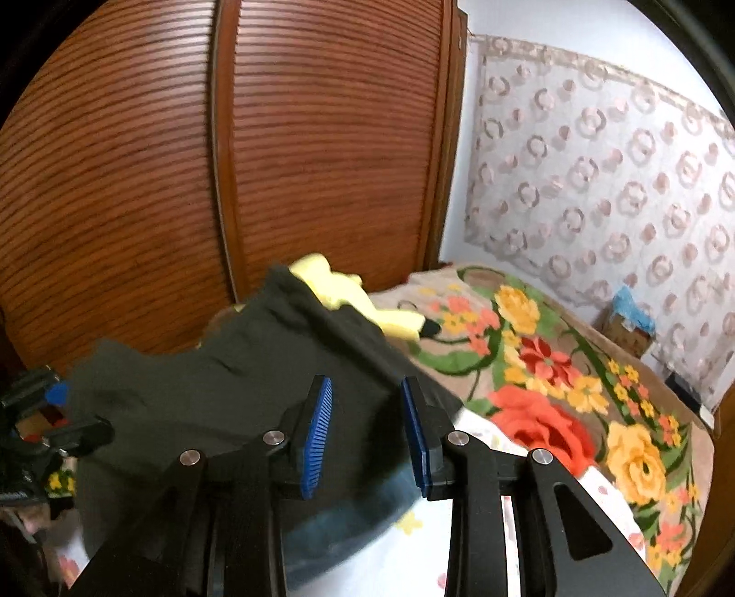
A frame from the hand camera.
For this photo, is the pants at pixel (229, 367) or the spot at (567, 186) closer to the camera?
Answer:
The pants at pixel (229, 367) sits closer.
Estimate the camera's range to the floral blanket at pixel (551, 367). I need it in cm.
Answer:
About 70.0 centimeters.
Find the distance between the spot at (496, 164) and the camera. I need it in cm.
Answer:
Somewhere near 156.3 centimeters.
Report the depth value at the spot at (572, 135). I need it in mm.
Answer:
It's 1070 millimeters away.
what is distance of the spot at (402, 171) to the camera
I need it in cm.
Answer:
86.2 centimeters, roughly.
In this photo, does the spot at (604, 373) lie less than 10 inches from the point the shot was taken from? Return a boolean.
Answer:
False
